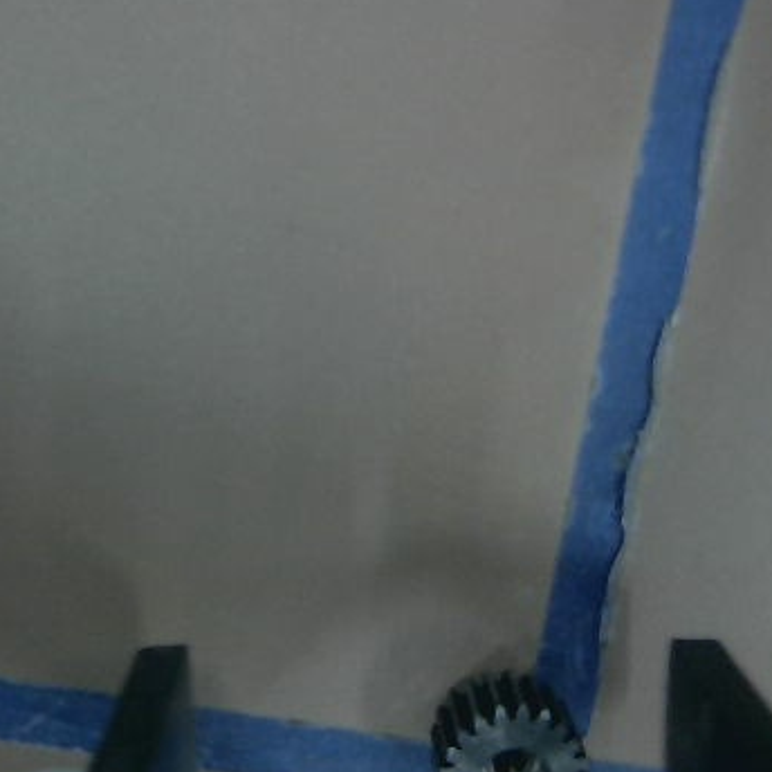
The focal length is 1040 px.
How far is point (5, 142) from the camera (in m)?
0.146
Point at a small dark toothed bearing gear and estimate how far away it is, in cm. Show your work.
Location: (510, 759)
Endpoints: (436, 766), (583, 747)
Apparent span = √((583 - 436)² + (766 - 747)²) = 148 px
Actual span ≈ 2.1 cm
Depth = focal length · actual span / apparent span = 1040 · 2.1 / 148 = 14.8 cm
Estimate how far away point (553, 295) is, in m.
0.150
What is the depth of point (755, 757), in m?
0.118
